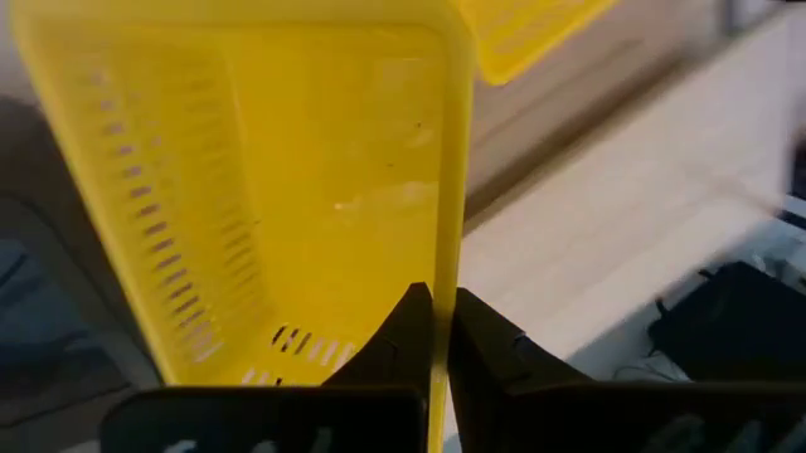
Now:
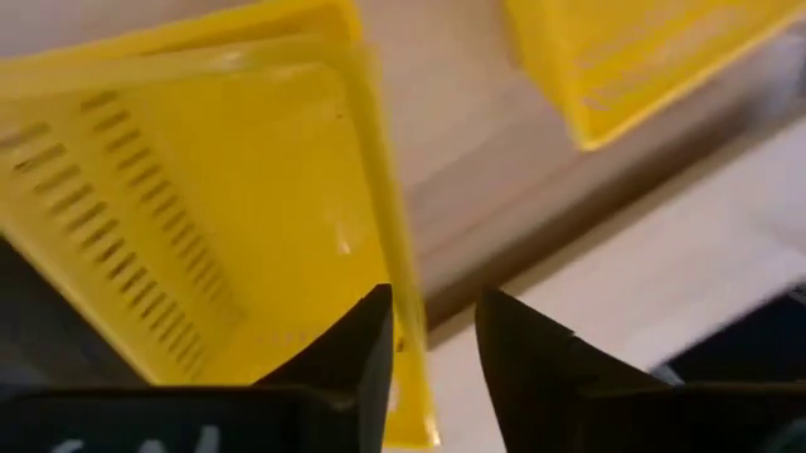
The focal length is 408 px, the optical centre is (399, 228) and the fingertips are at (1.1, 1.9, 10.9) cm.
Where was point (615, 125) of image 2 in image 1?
[515, 63]
